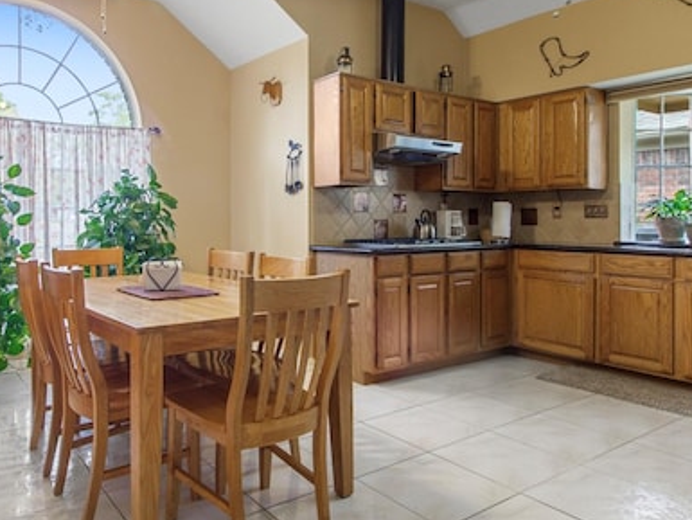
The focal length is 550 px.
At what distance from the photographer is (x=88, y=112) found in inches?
163

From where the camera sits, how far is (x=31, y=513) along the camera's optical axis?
1965mm

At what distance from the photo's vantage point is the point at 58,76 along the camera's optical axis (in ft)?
13.1

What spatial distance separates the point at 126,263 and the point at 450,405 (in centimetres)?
232

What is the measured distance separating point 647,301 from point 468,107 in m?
2.02

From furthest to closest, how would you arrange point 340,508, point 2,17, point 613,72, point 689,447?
1. point 613,72
2. point 2,17
3. point 689,447
4. point 340,508

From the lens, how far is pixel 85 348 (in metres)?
1.79

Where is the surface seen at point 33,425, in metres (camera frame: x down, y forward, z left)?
(0.80, 2.49, 1.50)

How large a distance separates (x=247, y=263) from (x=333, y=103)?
1.65m

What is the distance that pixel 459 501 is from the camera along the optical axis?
2290 mm

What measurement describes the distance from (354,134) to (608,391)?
94.3 inches

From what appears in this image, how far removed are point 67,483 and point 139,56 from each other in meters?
3.40

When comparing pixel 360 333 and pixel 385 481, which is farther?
pixel 360 333

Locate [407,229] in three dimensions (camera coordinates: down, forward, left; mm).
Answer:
(-267, 4875, -498)

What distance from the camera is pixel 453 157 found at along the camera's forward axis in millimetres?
4749

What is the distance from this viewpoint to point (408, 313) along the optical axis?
400cm

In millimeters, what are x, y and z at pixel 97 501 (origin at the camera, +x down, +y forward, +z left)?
(907, 1989, 934)

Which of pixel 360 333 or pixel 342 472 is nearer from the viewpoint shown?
pixel 342 472

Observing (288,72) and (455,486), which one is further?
(288,72)

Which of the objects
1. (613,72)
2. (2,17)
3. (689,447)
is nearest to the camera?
(689,447)

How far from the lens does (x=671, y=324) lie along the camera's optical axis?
4028 millimetres

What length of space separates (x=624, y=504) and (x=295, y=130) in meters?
3.13

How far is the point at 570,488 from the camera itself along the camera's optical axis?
2.46 metres
